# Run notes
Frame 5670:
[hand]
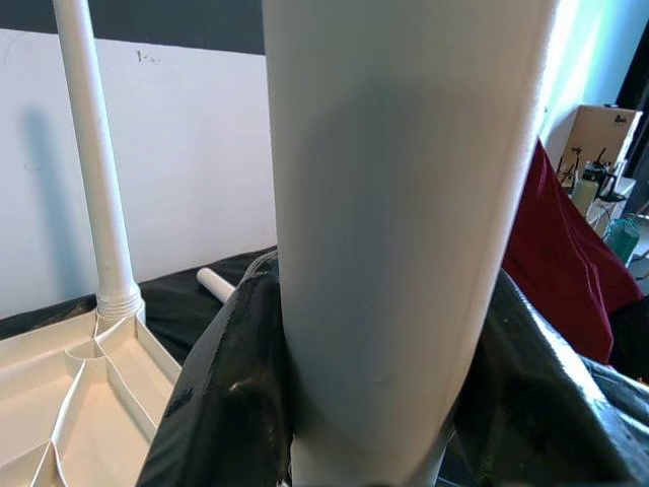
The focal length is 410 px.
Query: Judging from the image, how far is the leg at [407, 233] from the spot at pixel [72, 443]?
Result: 46.7 cm.
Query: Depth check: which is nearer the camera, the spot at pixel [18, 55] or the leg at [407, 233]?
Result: The leg at [407, 233].
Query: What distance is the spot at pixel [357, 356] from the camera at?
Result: 5.9 cm.
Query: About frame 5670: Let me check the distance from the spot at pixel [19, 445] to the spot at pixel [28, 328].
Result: 16.1 cm.
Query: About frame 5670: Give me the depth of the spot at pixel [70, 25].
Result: 38.9 cm.
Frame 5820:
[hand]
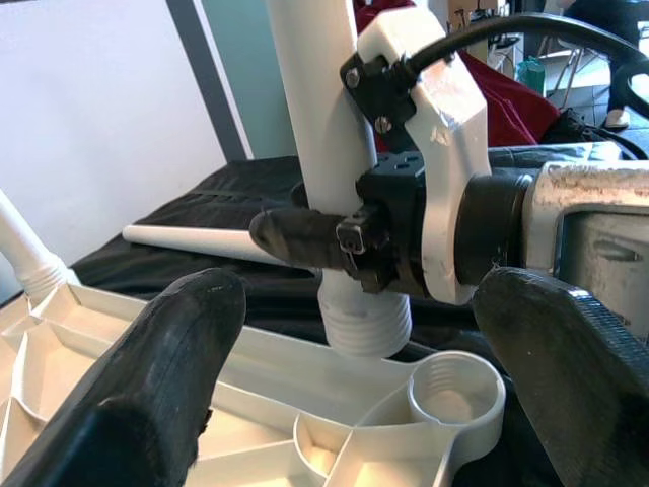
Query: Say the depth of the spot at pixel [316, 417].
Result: 26.0 cm.
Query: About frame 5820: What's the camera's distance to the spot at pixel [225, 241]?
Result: 53.6 cm.
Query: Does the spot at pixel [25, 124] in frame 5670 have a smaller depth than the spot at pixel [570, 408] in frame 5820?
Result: No.
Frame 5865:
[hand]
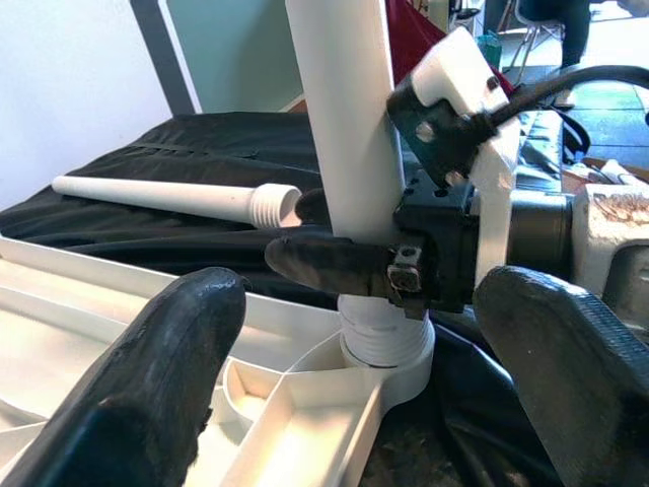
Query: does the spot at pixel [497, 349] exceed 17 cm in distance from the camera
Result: No.
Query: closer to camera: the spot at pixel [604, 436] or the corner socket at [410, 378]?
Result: The spot at pixel [604, 436].
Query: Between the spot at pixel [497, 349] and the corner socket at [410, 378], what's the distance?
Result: 15.3 cm.
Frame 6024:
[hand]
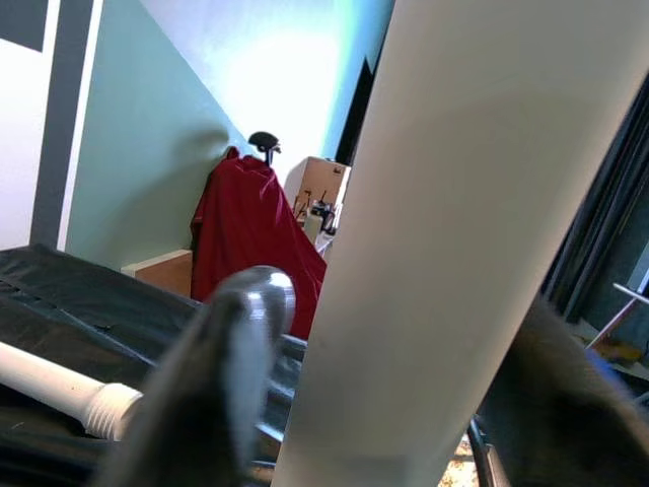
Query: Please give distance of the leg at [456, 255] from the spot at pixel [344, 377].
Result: 3.0 cm.
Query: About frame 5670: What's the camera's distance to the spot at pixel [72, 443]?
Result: 39.3 cm.
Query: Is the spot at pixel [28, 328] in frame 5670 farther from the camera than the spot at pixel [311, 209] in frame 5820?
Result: Yes.
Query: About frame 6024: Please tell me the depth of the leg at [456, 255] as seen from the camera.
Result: 5.9 cm.
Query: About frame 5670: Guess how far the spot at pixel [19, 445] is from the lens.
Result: 38.8 cm.
